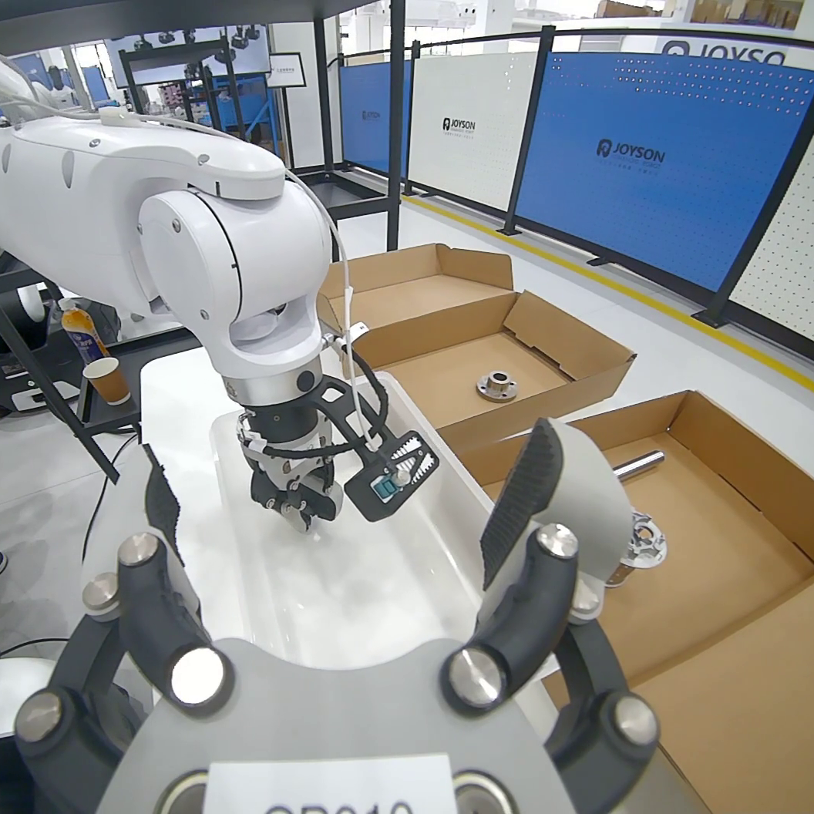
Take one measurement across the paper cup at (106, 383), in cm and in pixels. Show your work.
Physical size ≈ 11.7 cm
Edge pixels: (97, 359), (115, 405)
Size in the image = √((115 - 97)² + (405 - 359)²) = 49 px
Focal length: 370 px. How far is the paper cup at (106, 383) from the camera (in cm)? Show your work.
Distance from the camera = focal length × physical size / size in the image = 370 × 11.7 / 49 = 88.3 cm
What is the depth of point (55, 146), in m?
0.192
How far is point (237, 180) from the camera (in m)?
0.186
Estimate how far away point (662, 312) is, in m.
1.549
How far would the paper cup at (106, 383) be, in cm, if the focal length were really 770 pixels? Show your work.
Distance from the camera = focal length × physical size / size in the image = 770 × 11.7 / 49 = 183.9 cm
